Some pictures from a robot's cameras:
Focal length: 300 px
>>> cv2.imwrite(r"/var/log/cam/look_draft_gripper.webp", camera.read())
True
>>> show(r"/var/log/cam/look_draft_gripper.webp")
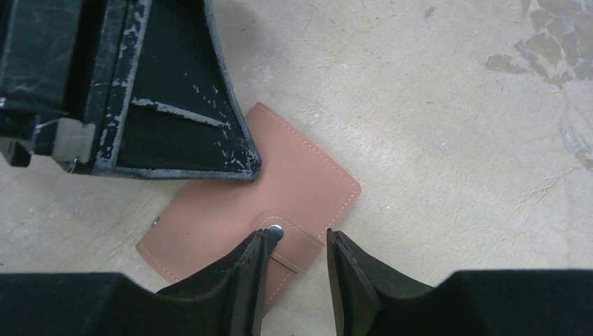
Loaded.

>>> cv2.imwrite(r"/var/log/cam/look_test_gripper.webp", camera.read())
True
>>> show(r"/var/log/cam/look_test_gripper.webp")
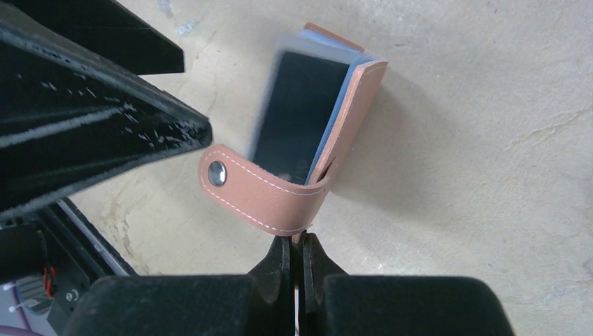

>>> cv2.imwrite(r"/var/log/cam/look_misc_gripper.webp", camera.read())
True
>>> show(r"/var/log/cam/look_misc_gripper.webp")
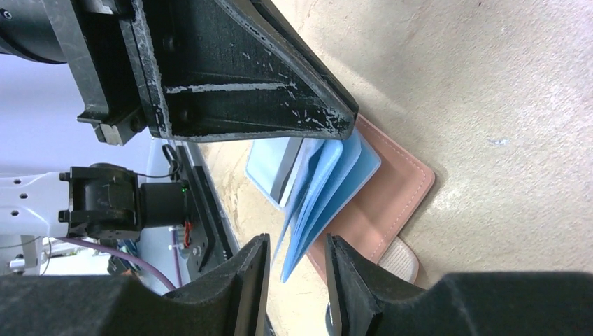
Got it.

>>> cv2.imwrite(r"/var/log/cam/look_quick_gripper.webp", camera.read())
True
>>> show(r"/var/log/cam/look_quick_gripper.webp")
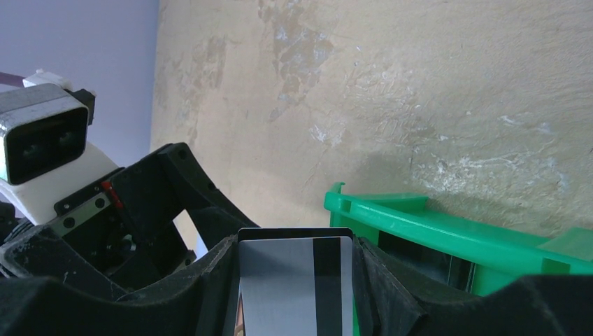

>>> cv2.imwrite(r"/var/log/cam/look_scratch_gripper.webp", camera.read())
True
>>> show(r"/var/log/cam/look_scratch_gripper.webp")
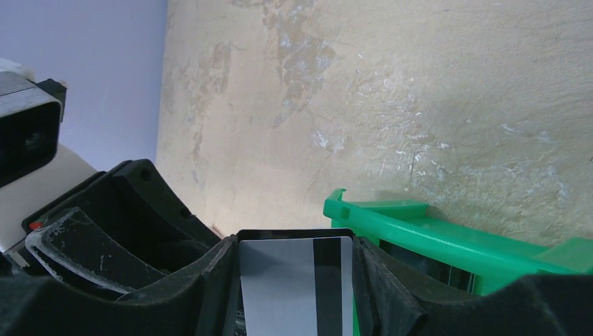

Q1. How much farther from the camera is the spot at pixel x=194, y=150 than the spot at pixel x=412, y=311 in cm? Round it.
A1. 50

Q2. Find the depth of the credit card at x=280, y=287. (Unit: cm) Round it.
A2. 14

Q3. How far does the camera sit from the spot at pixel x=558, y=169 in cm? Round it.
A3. 15

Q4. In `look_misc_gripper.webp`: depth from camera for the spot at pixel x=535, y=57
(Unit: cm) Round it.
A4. 11

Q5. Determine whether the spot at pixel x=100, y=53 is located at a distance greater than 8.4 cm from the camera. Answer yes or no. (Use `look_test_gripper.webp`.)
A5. yes

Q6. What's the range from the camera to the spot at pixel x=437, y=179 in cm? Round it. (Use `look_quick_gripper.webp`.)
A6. 20

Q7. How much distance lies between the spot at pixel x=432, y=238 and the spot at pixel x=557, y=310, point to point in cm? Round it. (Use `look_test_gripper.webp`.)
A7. 8

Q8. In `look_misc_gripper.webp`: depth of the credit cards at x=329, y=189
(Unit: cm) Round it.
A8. 16

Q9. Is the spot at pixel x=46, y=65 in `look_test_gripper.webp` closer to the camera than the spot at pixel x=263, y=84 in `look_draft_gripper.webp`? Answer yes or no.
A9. yes

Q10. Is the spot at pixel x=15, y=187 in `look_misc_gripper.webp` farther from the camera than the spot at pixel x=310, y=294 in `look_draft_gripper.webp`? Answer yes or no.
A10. yes

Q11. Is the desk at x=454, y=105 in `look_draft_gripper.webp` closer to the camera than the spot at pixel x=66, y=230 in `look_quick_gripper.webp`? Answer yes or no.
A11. no

